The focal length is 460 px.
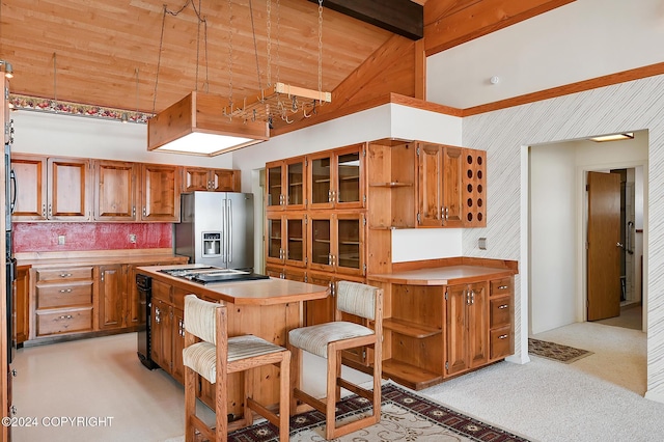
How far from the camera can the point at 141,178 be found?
6031 millimetres

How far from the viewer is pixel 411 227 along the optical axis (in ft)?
13.8

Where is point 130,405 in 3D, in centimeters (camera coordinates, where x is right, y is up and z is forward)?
(-149, -136, 342)

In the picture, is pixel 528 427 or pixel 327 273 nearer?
pixel 528 427

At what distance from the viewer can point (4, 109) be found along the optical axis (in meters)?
2.13

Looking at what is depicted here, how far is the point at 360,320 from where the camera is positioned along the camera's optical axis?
14.1 feet

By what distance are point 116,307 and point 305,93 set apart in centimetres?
402

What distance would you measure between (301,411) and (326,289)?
90cm

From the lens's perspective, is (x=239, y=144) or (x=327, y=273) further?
(x=327, y=273)

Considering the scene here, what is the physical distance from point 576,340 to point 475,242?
1.71 metres

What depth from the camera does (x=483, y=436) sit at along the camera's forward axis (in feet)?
9.58

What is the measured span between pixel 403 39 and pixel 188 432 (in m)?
4.83

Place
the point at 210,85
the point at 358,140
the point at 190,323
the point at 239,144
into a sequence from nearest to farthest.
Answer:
the point at 190,323
the point at 239,144
the point at 358,140
the point at 210,85

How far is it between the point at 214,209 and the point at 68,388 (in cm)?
291

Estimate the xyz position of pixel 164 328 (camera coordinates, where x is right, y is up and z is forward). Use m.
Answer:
(-1.39, -0.89, 3.84)

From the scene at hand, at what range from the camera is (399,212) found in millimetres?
4352

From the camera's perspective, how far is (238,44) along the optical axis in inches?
211

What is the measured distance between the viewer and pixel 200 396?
328cm

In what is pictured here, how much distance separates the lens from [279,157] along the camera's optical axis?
576 centimetres

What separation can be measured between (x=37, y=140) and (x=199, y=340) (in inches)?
156

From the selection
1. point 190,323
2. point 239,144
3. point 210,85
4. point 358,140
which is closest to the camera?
point 190,323

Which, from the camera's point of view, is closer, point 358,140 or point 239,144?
point 239,144

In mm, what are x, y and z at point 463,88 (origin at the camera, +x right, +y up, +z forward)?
(1405, 1416, 4961)
